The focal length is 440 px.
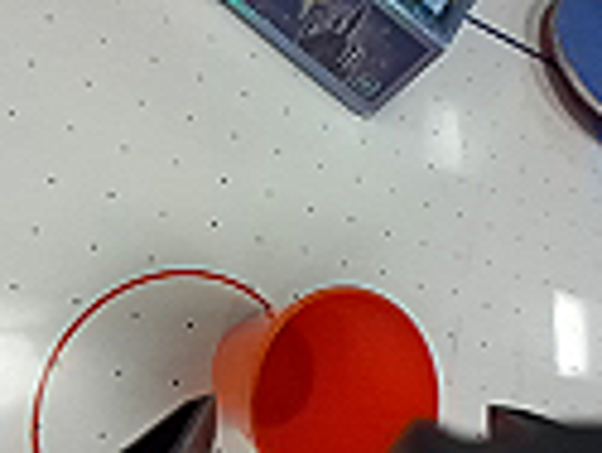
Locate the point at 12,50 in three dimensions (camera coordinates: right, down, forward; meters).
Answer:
(-0.139, -0.085, 0.203)

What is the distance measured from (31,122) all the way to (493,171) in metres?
0.29

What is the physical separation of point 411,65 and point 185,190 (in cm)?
13.1

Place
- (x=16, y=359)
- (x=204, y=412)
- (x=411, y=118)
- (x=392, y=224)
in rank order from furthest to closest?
(x=411, y=118)
(x=392, y=224)
(x=16, y=359)
(x=204, y=412)

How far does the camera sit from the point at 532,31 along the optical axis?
36.3 centimetres

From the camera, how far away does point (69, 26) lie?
0.709ft

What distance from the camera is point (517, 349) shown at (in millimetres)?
289

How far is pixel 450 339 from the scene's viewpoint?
10.63 inches

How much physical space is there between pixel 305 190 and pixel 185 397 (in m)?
0.13

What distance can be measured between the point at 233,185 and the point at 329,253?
0.07m

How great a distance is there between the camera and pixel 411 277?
268 millimetres

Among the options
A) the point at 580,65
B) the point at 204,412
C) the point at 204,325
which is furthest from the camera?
the point at 580,65

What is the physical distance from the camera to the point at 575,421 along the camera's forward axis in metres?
0.29

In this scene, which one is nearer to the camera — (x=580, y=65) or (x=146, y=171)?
(x=146, y=171)

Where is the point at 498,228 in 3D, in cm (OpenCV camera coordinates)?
(13.4, 0.2, 30.4)

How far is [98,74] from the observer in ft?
0.71

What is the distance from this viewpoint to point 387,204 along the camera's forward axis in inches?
10.71

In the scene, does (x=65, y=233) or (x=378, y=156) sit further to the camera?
(x=378, y=156)

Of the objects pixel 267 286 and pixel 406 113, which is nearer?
pixel 267 286

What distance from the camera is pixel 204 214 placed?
22.5 cm

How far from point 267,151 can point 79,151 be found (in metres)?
0.10

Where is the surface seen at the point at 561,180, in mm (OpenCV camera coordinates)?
(195, -35, 340)

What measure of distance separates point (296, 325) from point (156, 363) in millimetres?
70
